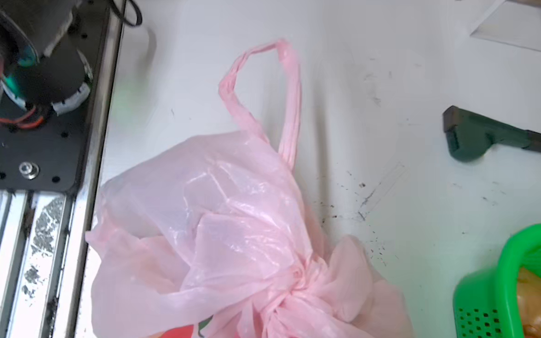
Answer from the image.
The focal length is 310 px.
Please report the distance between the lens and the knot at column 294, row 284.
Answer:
14.4 centimeters
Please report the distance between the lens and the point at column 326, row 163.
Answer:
34.1 centimeters
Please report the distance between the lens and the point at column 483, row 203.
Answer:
36.7 centimeters
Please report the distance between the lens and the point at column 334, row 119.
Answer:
36.4 centimeters
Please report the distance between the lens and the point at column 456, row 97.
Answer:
41.6 centimeters
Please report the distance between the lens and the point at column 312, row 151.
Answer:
34.1 centimeters
